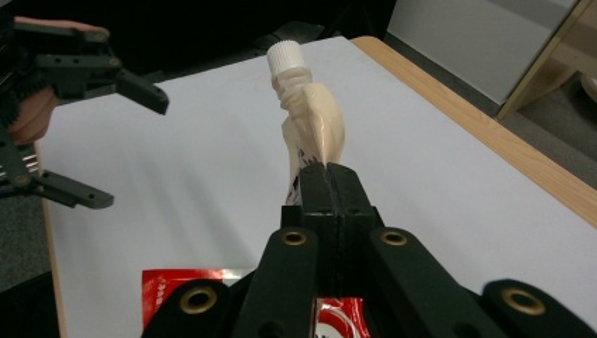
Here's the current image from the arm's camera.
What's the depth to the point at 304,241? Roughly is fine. About 69 millimeters.
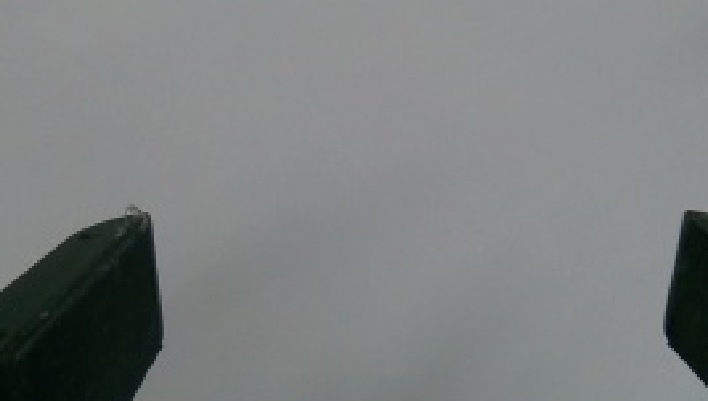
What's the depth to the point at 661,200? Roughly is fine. About 200 millimeters.
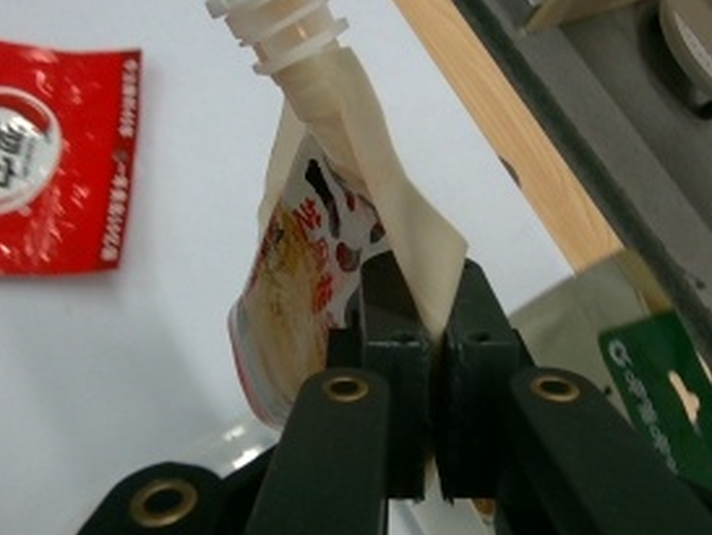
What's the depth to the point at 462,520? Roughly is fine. About 294 millimeters.
